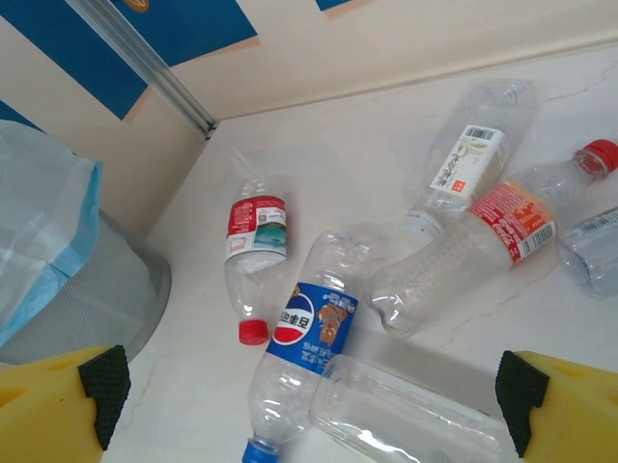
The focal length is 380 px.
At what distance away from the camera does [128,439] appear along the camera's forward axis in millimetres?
451

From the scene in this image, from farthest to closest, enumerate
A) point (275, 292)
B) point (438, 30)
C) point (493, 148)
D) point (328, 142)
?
point (328, 142), point (438, 30), point (275, 292), point (493, 148)

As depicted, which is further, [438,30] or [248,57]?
[248,57]

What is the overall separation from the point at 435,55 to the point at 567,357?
418 mm

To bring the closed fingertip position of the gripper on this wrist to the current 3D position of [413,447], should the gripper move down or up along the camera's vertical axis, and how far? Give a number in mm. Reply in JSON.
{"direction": "down", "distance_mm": 135}

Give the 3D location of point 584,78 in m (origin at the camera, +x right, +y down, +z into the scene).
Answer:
(0.297, -0.164, 0.401)

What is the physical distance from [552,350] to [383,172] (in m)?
0.270

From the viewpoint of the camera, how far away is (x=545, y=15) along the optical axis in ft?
1.418

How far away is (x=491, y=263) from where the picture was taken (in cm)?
30.9

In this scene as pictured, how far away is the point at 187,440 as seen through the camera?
408mm

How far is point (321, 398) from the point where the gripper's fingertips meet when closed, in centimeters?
24.8

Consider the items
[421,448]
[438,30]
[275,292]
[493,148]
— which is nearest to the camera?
[421,448]

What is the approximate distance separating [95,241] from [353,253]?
29.7 cm

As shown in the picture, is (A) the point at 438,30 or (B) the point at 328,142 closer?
(A) the point at 438,30

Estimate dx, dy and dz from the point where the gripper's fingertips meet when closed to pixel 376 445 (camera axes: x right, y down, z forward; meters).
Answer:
(0.053, 0.136, 0.205)

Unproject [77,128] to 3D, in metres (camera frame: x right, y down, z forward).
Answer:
(-0.404, -0.181, 0.662)

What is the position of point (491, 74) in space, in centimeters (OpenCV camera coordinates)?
(23.2, -19.7, 47.3)

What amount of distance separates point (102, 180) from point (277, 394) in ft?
1.832

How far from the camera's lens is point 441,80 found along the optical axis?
1.685ft

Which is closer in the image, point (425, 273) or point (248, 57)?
point (425, 273)

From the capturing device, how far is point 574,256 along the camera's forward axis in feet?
0.911

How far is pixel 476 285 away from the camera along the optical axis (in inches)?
13.27

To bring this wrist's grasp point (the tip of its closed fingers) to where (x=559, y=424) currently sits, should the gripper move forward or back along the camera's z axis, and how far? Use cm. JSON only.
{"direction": "back", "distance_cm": 2.2}

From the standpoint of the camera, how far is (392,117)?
52.7 cm

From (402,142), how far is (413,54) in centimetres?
14.6

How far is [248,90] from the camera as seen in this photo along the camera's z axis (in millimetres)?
727

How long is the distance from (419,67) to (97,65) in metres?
0.565
